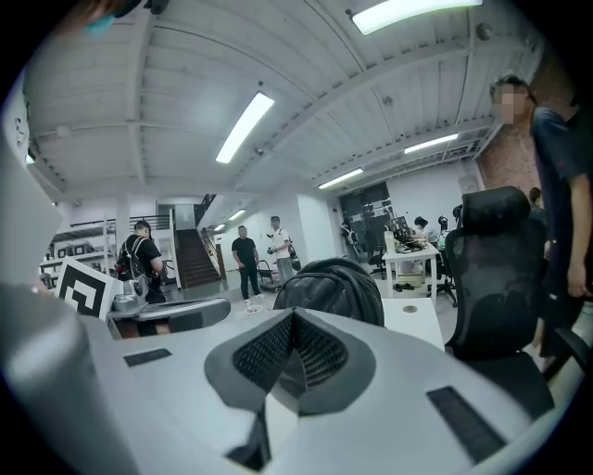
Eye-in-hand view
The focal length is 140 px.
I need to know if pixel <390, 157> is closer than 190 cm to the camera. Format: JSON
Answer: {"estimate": false}
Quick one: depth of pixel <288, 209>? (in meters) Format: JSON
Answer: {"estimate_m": 3.669}
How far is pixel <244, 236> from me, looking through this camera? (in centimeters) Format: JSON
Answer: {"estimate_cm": 292.5}
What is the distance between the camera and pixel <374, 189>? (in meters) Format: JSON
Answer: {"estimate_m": 3.995}
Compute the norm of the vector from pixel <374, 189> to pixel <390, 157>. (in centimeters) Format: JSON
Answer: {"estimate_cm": 124.1}
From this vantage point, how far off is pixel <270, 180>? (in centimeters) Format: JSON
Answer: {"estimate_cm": 346.7}
